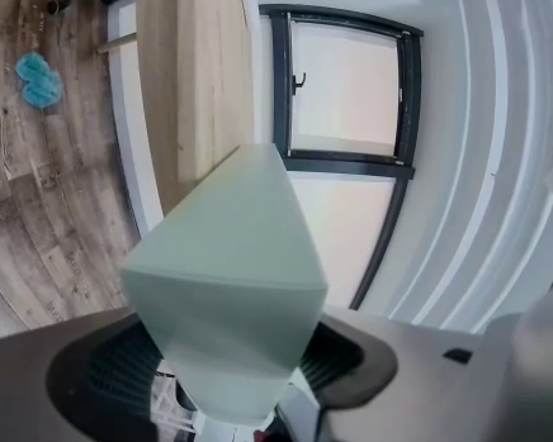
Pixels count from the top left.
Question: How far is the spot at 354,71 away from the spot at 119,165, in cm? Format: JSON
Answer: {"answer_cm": 141.5}

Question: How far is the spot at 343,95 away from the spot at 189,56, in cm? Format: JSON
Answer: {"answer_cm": 115.7}

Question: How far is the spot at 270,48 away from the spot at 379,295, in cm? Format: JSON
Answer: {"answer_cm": 178.0}

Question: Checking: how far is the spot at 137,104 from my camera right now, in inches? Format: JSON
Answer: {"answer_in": 28.8}

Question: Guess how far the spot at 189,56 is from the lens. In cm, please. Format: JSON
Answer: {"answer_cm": 9.2}

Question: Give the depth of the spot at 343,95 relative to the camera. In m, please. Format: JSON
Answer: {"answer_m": 0.981}

